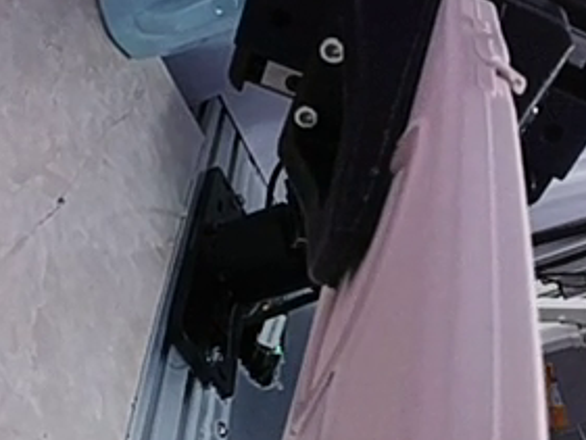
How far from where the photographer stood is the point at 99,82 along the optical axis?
45.6 centimetres

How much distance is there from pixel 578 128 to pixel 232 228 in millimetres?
340

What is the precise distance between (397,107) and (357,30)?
22 millimetres

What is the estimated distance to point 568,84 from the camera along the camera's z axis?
0.19 meters

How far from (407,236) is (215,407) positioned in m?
0.39

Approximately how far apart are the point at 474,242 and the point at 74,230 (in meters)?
0.33

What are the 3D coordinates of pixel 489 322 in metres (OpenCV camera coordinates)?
(0.018, 0.009, 0.066)

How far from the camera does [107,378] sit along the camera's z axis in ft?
1.17

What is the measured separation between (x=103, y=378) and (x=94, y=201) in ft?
0.35

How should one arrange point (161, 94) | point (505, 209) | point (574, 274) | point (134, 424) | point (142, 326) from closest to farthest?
1. point (505, 209)
2. point (134, 424)
3. point (142, 326)
4. point (161, 94)
5. point (574, 274)

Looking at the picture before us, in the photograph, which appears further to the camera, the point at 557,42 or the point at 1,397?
the point at 1,397

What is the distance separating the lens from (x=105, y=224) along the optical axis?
0.41 meters

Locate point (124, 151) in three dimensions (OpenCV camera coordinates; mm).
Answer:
(-107, -44, 461)

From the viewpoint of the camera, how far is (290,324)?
66.0 cm

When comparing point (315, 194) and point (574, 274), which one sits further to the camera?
point (574, 274)

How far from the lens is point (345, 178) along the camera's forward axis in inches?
5.75

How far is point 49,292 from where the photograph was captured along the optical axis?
0.33m

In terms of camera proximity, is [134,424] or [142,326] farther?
[142,326]

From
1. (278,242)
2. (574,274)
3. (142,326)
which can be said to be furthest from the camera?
(574,274)

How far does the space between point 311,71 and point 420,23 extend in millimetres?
39

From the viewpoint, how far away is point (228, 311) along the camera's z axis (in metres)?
0.49

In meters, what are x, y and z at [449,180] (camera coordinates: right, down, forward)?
(0.019, -0.005, 0.087)

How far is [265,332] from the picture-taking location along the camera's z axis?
56.6cm
